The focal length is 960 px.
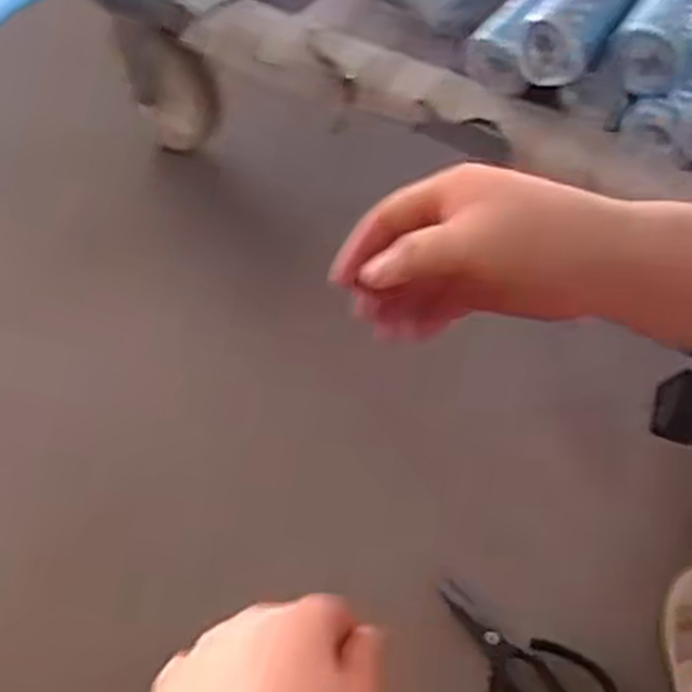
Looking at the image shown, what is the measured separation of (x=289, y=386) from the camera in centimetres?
90.8

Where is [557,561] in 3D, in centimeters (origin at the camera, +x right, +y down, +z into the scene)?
(21.2, 21.6, 96.0)

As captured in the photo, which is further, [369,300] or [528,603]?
[528,603]

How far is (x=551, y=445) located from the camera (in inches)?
36.91

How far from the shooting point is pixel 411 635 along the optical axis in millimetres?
967

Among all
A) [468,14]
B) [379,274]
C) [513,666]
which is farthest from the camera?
[468,14]

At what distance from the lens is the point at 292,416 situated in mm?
919

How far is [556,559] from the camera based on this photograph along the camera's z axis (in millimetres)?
960

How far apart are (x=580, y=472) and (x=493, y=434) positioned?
9.4 cm

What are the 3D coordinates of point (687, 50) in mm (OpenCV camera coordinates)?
(285, -246, 820)

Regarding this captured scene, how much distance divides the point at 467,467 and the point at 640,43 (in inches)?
16.21

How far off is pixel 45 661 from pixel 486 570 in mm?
445

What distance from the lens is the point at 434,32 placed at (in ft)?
3.232

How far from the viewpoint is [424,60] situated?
0.941 meters

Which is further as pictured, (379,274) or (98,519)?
(98,519)

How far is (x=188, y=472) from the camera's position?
0.924m

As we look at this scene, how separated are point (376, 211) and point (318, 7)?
1.966 feet

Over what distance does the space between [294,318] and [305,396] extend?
0.246 feet

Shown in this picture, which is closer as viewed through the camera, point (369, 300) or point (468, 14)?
point (369, 300)

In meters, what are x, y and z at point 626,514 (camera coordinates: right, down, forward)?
(0.277, 0.167, 0.948)

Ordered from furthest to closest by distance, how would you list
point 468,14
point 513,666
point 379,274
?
1. point 468,14
2. point 513,666
3. point 379,274

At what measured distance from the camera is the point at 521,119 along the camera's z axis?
0.890m

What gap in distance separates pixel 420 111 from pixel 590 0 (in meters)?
0.186
